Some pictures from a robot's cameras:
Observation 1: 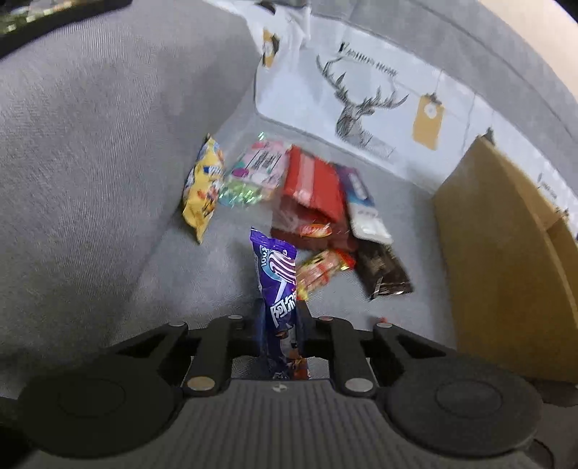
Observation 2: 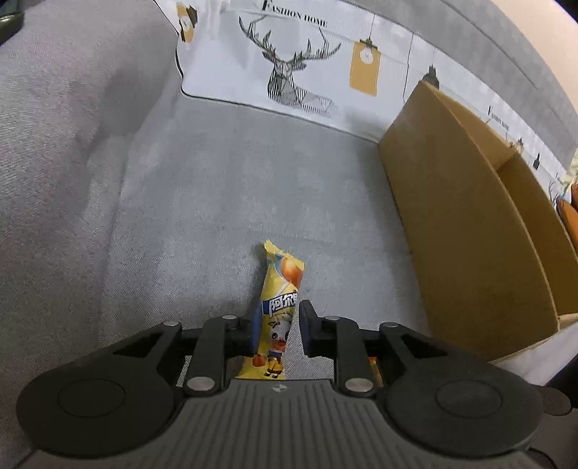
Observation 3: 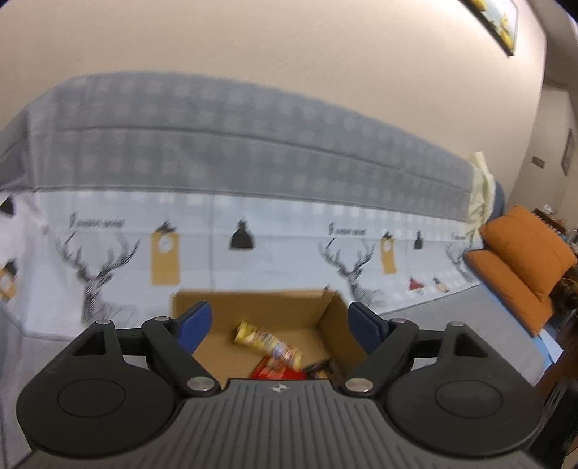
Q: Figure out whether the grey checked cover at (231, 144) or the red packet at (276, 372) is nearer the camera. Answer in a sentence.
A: It's the red packet.
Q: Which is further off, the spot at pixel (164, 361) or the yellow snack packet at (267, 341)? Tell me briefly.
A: Probably the yellow snack packet at (267, 341).
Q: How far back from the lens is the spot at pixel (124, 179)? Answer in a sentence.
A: It's 48 cm away.
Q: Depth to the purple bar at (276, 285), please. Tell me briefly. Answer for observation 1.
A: Roughly 15 cm.
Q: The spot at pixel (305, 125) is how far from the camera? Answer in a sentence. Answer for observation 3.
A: The camera is 60 cm from the spot at pixel (305, 125).
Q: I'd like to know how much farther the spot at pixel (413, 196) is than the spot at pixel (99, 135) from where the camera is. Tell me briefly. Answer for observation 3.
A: 38 cm farther.
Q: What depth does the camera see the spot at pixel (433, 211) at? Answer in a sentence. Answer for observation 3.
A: It's about 87 cm away.
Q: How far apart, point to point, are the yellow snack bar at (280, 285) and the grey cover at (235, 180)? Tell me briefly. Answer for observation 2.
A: Approximately 14 cm.
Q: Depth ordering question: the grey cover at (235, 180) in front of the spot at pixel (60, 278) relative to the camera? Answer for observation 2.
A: no
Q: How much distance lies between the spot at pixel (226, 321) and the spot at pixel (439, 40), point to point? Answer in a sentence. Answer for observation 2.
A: The distance is about 69 cm.
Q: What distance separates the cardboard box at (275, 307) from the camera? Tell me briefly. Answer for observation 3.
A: Close to 44 cm.
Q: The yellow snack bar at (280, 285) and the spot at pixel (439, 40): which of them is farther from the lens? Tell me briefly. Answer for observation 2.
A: the spot at pixel (439, 40)
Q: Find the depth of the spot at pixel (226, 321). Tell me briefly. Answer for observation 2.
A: 10 cm, roughly.
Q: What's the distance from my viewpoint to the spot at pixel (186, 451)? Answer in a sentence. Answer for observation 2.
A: The depth is 4 cm.
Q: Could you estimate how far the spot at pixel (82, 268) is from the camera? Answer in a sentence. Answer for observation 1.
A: The camera is 11 cm from the spot at pixel (82, 268).
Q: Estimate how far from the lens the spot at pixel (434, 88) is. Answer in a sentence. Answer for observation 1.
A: It's roughly 42 cm from the lens.
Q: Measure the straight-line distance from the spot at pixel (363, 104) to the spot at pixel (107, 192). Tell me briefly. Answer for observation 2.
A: Around 43 cm.
